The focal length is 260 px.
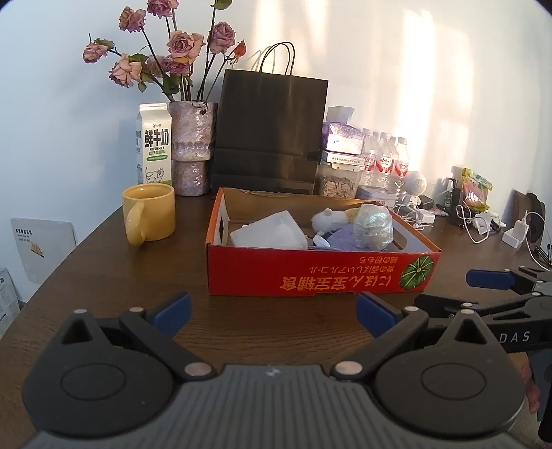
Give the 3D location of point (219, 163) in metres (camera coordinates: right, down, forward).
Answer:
(-0.133, -0.164, 0.605)

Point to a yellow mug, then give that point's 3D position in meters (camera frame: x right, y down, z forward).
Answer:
[148,214], at (-0.200, -0.026, 0.376)

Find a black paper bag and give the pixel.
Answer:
[269, 131]

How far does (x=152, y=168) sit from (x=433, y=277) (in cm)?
62.2

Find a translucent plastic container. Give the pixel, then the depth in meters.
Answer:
[272, 231], 0.326 meters

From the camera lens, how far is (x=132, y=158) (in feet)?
2.19

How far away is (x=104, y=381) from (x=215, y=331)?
0.22 metres

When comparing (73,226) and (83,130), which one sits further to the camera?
(73,226)

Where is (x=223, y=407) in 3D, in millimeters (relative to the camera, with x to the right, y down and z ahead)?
(-11, 38, 45)

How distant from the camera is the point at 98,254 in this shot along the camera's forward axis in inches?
13.43

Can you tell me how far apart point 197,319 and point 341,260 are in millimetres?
178

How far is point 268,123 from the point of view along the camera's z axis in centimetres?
57.8

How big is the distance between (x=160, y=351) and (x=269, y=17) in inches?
31.18

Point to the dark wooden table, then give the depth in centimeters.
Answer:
(120,283), 29.4 centimeters

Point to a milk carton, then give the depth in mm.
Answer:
[154,143], 510 mm

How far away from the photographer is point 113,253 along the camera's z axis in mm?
352

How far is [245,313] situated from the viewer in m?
0.28

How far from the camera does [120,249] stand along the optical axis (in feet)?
1.20

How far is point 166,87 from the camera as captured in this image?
0.50 m

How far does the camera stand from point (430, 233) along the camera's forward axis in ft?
1.96

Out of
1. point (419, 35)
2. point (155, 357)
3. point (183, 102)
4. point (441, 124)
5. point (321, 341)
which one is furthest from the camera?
point (441, 124)

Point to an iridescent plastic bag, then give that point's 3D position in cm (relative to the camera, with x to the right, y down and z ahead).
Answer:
[373, 224], at (13.8, -0.8, 34.1)

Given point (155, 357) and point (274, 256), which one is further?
point (274, 256)
